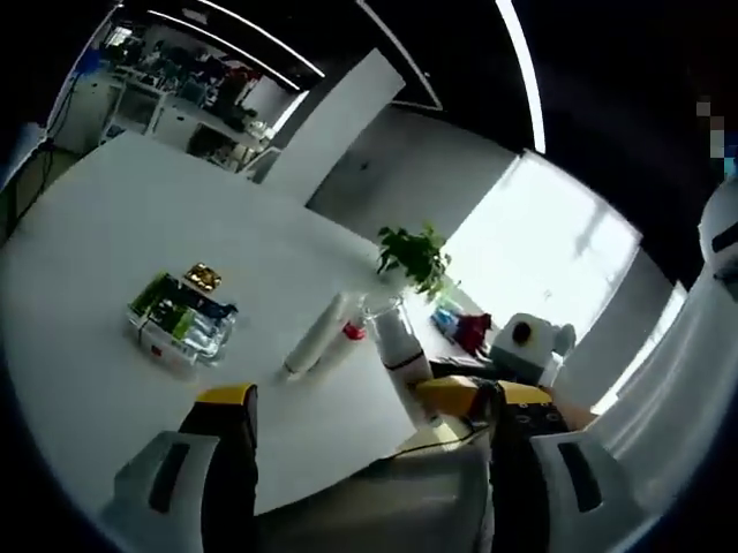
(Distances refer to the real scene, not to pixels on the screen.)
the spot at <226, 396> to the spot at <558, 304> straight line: 8.5 feet
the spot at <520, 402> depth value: 0.3 feet
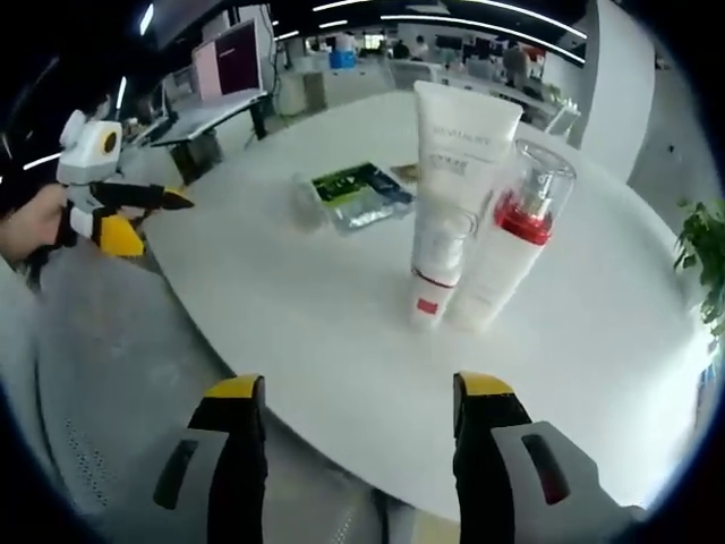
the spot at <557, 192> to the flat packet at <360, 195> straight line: 0.9 feet
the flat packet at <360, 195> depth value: 1.1 feet
